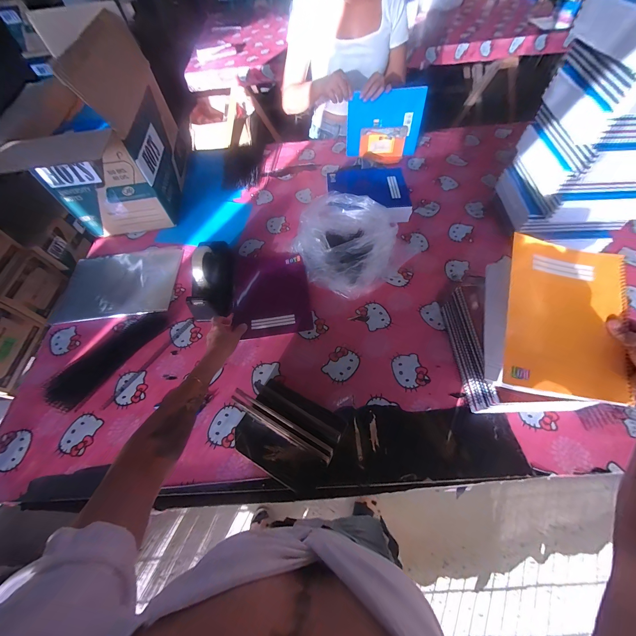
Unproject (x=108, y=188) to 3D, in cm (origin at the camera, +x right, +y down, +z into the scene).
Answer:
(-60.7, -37.5, 80.0)

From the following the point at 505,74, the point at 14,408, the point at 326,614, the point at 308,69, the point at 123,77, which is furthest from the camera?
the point at 505,74

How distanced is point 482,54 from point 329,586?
2638 mm

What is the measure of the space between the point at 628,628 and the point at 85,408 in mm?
869

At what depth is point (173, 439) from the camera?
42.5 cm

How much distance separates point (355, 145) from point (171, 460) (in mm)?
1123

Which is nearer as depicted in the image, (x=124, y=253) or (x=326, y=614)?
(x=326, y=614)

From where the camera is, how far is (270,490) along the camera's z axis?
0.529 metres

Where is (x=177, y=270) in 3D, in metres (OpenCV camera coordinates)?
(-0.423, -0.142, 0.828)

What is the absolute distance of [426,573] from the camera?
3.705 feet

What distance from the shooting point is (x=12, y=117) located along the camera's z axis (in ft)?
2.655

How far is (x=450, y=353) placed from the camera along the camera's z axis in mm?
632

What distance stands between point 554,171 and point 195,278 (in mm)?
866

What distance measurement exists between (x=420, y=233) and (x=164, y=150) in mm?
880

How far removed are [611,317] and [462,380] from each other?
25.8cm

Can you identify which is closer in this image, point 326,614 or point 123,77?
point 326,614

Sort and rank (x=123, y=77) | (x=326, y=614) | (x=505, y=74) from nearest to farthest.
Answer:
1. (x=326, y=614)
2. (x=123, y=77)
3. (x=505, y=74)

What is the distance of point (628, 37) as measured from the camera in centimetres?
45.6

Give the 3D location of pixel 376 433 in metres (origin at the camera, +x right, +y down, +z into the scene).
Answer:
(0.119, 0.236, 0.561)

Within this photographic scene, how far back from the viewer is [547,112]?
63.0 centimetres

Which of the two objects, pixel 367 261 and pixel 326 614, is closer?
pixel 326 614

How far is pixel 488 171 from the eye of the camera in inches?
38.93

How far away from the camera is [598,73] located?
0.516 metres
